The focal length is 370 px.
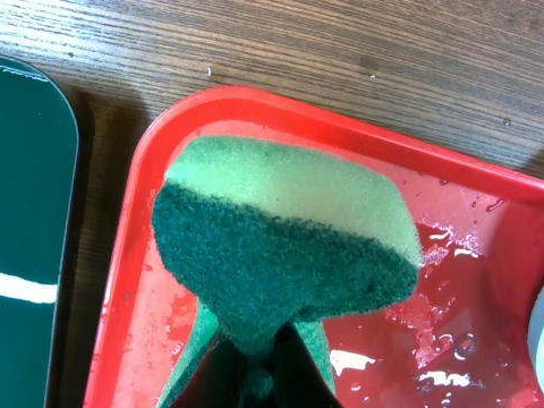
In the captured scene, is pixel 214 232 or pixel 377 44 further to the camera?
pixel 377 44

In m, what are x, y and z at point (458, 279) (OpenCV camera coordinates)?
(0.110, 0.045, 0.220)

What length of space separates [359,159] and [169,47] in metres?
0.11

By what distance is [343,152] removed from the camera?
188mm

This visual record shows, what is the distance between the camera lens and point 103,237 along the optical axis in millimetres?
186

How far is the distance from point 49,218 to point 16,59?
74mm

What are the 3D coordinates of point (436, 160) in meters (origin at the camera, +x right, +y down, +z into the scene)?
(0.080, -0.021, 0.181)

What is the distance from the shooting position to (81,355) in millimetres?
204

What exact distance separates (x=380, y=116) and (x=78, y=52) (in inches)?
5.73

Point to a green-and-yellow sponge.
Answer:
(282,245)

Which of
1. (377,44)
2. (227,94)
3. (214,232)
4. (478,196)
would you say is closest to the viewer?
(214,232)

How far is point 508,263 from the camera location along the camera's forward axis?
0.22 m

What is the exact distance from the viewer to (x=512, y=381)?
25.0 centimetres

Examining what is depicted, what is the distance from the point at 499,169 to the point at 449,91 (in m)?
0.05

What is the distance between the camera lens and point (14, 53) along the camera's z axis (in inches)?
6.20

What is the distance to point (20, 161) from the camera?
6.62 inches

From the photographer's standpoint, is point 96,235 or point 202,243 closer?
point 202,243

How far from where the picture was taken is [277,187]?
0.231 ft
